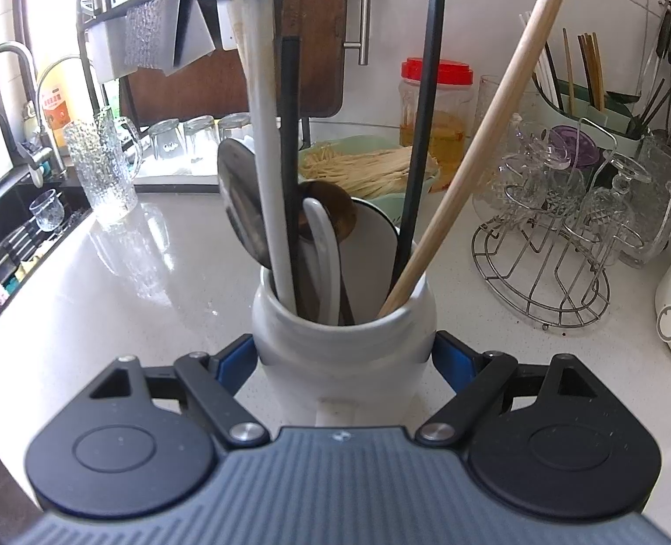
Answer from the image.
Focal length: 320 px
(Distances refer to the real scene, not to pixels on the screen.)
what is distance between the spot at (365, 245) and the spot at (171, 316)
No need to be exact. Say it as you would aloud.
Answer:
twenty-three centimetres
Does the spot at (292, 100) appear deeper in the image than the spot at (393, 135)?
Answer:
no
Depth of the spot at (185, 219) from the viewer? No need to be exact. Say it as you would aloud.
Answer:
thirty-eight centimetres
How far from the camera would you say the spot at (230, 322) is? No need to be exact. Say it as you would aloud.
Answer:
twenty-six centimetres
